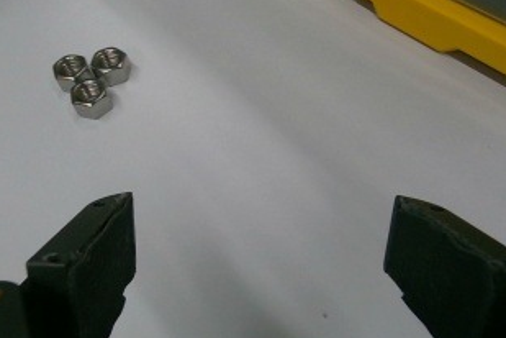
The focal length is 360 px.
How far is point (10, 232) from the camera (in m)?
0.182
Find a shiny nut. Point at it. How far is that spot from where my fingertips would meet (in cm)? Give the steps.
Where the fingertips would meet: at (253, 214), depth ≈ 11.2 cm
Shiny nut: at (112, 66), depth ≈ 21.9 cm
Forward = object depth − fingertip depth = 21.9 − 11.2 = 10.7 cm
Right of the fingertips ≈ -7.8 cm
Down from the fingertips ≈ -8.3 cm
Distance = √(forward² + right² + down²) = √(10.7² + (-7.8)² + (-8.3)²) = 15.6 cm
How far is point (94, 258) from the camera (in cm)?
7.3
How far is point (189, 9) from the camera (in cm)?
25.6
